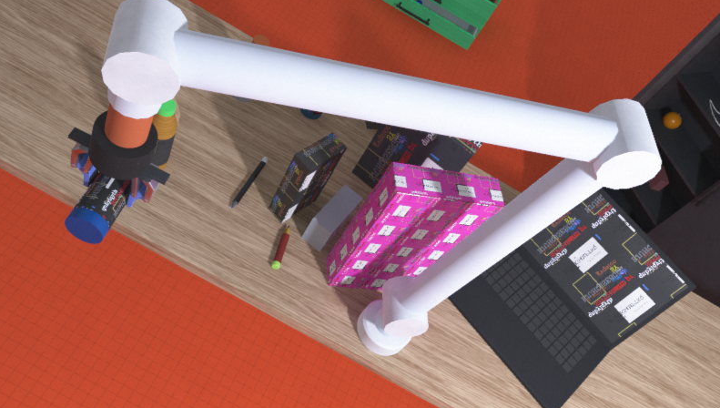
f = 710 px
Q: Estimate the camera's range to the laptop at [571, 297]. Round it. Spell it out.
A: Five feet.
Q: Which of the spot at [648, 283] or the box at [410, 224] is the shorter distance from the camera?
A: The box at [410, 224].
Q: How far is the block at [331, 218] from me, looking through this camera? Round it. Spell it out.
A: Four feet.
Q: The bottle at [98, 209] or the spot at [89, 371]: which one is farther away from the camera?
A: The spot at [89, 371].
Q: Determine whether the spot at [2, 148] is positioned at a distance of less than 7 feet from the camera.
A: Yes.
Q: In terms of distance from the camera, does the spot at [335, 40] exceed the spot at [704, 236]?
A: Yes.
